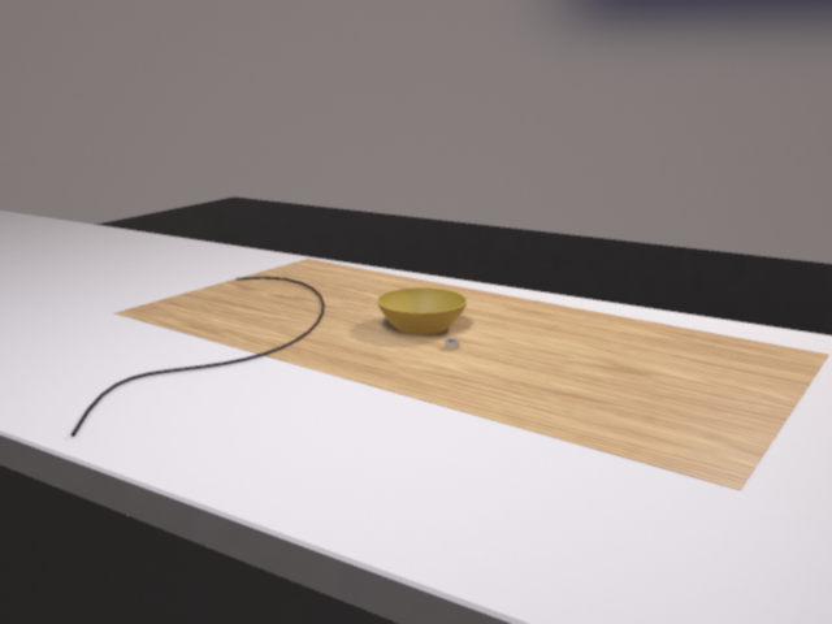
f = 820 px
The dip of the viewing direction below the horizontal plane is 17 deg.
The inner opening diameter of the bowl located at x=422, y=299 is 9 cm.
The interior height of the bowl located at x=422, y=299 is 2 cm.
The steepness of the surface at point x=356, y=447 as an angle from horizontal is 0 deg.
